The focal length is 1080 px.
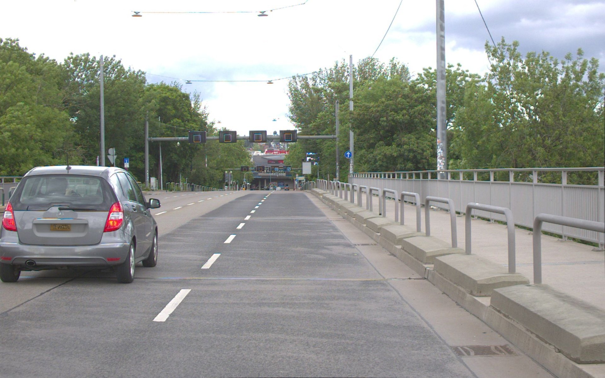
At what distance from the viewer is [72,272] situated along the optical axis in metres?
13.3

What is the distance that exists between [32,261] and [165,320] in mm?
2941

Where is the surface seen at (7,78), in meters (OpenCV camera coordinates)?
(-17.65, -6.39, 65.03)

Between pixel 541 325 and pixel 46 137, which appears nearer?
pixel 541 325

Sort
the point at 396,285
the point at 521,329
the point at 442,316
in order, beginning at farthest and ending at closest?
1. the point at 396,285
2. the point at 442,316
3. the point at 521,329

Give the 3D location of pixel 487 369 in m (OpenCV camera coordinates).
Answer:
(1.44, 1.41, 8.31)

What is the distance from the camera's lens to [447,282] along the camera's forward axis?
13.9m

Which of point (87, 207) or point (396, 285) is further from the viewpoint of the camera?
point (396, 285)

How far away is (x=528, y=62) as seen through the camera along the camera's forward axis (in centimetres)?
3690

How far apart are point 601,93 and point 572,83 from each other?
2194 mm

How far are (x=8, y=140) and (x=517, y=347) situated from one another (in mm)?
55218

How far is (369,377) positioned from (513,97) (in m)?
29.3

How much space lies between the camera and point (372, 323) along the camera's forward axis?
10.9m

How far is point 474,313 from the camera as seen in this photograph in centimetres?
1166

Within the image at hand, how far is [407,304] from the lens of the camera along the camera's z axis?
12.5 meters

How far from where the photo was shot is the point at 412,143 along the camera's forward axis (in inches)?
3040

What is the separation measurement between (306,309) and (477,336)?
253 cm

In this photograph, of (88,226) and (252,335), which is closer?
(252,335)

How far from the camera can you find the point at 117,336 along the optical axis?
31.8ft

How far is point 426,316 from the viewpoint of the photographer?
449 inches

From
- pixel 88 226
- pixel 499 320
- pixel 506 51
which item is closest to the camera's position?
pixel 499 320

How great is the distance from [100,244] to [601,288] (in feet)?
19.6

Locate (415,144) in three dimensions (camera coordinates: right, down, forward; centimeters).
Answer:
(825, -294, 7763)
